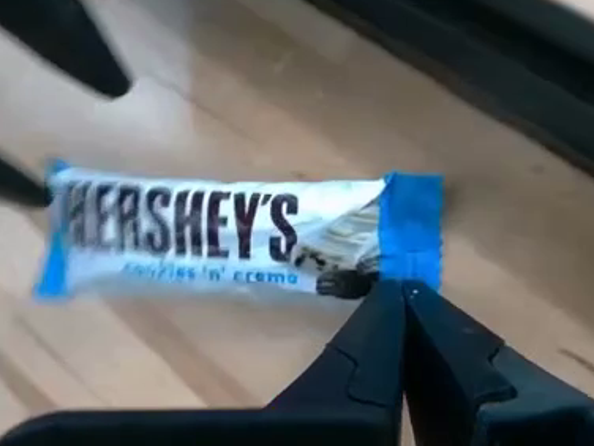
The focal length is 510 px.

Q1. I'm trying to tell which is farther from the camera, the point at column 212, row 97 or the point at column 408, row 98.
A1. The point at column 212, row 97

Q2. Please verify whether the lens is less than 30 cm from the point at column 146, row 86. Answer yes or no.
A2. Yes

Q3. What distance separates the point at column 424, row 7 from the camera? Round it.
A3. About 9 cm

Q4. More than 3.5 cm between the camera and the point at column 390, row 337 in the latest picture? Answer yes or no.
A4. Yes

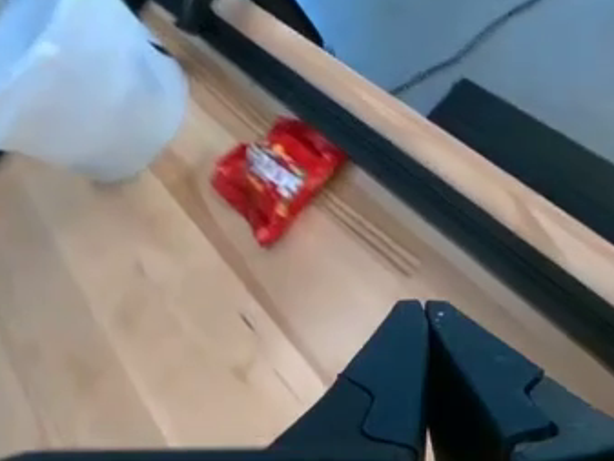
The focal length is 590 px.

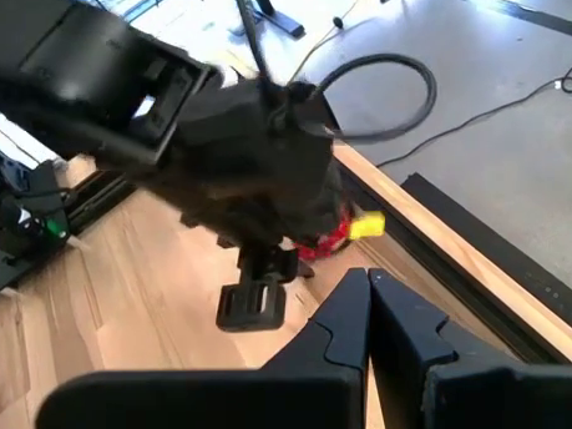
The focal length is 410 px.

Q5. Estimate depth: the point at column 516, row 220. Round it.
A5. About 121 cm

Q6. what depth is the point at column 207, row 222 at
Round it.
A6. About 29 cm

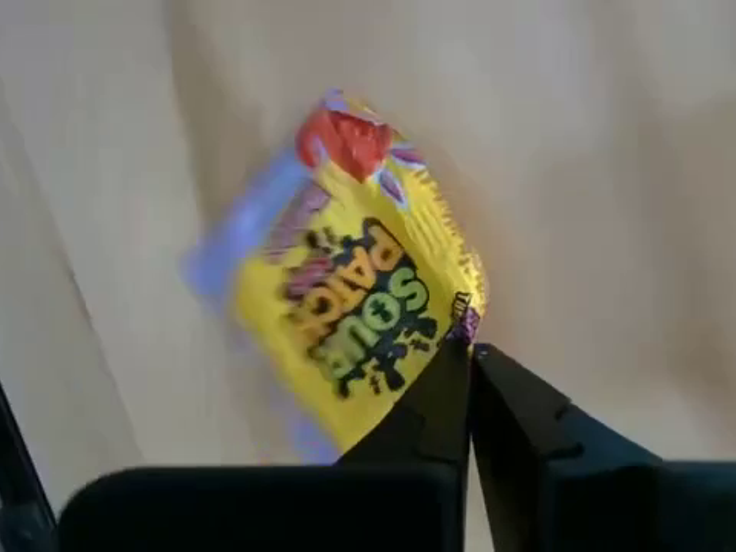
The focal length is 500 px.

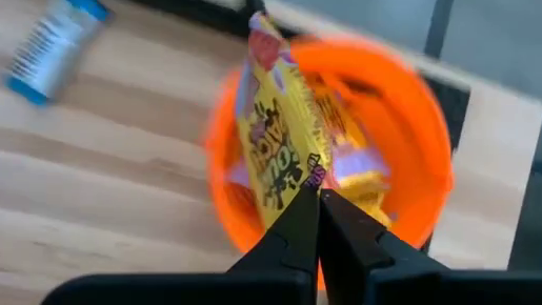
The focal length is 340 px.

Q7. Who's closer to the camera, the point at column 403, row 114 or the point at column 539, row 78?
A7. The point at column 403, row 114

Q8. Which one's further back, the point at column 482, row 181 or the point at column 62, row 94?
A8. The point at column 482, row 181

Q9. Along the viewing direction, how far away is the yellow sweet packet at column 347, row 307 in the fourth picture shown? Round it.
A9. About 13 cm

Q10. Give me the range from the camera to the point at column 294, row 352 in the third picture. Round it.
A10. About 6 cm

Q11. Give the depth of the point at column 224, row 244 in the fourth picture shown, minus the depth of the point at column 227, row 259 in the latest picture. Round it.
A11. -16 cm

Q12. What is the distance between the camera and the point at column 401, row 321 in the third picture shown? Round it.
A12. About 7 cm

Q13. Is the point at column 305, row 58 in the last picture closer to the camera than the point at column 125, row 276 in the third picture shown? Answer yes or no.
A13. Yes

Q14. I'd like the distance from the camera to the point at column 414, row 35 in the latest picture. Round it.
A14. About 127 cm

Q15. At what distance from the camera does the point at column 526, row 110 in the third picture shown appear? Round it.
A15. About 141 cm

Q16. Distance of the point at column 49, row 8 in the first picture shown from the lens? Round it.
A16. About 11 cm

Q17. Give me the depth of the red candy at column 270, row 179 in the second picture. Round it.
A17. About 35 cm

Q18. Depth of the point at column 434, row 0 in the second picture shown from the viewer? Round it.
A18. About 155 cm

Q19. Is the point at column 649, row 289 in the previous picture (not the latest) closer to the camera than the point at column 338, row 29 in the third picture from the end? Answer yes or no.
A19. Yes

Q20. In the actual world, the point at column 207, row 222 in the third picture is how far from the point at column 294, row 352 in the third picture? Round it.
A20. About 23 cm

